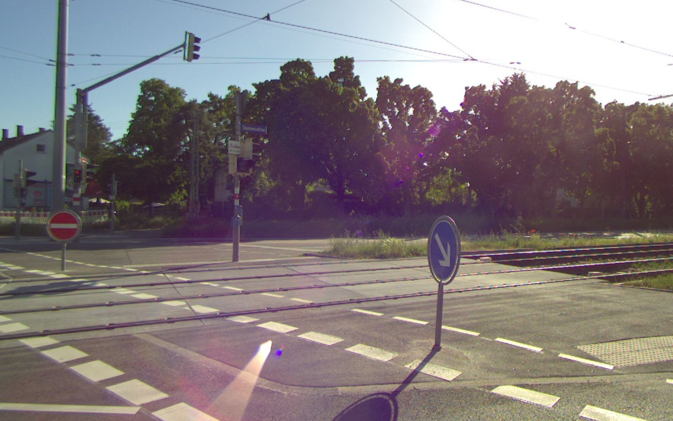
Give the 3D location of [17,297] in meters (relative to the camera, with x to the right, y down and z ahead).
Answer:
(-4.74, 1.25, 7.55)

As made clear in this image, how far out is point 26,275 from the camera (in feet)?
32.2

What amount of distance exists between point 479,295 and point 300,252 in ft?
25.1

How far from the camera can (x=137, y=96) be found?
68.9m

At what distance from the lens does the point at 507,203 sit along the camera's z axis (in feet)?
180

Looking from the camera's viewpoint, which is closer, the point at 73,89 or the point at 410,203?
the point at 73,89

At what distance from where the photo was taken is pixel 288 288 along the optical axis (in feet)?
26.6

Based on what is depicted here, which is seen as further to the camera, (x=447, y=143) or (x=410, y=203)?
(x=410, y=203)

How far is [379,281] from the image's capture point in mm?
8731

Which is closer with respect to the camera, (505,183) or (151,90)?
(505,183)

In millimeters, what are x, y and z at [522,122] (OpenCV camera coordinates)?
(17097, -7743, 42162)

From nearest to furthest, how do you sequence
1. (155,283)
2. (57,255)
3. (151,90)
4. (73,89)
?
(155,283), (57,255), (73,89), (151,90)

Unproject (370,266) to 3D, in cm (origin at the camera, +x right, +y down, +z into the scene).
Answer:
(79, 121, 1069)

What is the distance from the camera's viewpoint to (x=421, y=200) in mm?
50362

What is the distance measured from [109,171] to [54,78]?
44.9 ft

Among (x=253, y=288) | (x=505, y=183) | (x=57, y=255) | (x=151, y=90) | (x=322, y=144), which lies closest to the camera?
(x=253, y=288)

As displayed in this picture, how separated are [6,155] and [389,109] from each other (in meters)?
41.8

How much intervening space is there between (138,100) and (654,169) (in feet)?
213

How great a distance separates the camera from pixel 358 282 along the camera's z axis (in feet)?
28.2

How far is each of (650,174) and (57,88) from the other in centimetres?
4892

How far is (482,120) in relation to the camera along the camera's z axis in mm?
57441

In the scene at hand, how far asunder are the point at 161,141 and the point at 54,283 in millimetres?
64391

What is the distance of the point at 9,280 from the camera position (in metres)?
8.97
